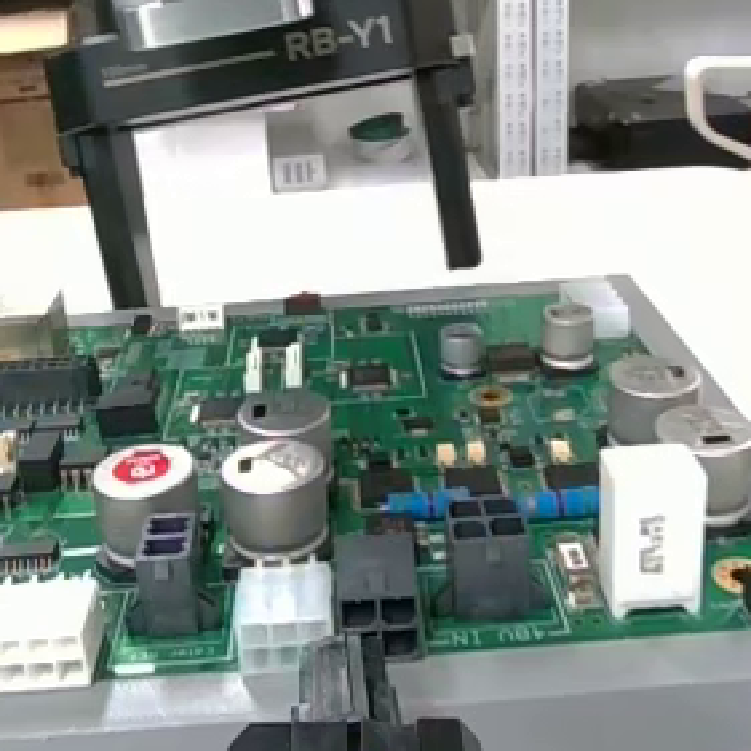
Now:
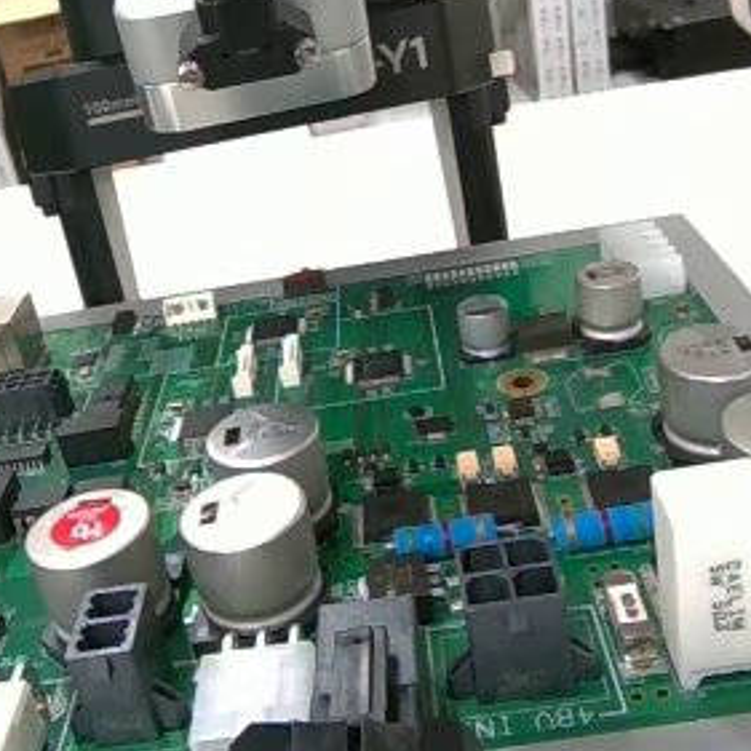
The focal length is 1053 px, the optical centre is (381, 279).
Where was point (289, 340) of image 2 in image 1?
[293, 349]
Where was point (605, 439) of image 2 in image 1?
[559, 443]
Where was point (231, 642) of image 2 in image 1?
[261, 563]
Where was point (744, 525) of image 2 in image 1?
[669, 489]
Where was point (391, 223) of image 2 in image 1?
[357, 277]
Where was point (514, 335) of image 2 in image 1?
[485, 358]
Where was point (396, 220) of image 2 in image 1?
[362, 275]
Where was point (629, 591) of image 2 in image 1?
[575, 548]
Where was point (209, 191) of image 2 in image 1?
[184, 233]
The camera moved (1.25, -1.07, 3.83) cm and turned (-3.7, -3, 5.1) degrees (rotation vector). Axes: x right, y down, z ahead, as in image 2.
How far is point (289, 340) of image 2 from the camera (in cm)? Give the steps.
Match in image 1: (293, 349)
Lens distortion: small
With the camera's turn undone = (293, 349) rotated by (3.7, 3, -5.1) degrees = (352, 286)
Parallax in x = 352 - 289 = 63 px
Pixels from centre = 352 - 381 = -29 px
Depth = (focal length * move right - pixels from centre * move ahead) / parallax = (1053 * 1.25 - (-29) * 3.83) / 63 = (1316.25 - (-111.07)) / 63 = 1427.32 / 63 = 22.7 cm
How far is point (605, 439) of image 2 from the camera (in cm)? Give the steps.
Match in image 1: (559, 443)
Lens distortion: small
With the camera's turn undone = (559, 443) rotated by (3.7, 3, -5.1) degrees = (626, 356)
Parallax in y = 356 - 439 = -83 px
Pixels from centre = 356 - 279 = 77 px
Depth = (focal length * move down - pixels from centre * move ahead) / parallax = (1053 * (-1.07) - 77 * 3.83) / (-83) = (-1126.71 - 294.91) / (-83) = -1421.62 / (-83) = 17.1 cm
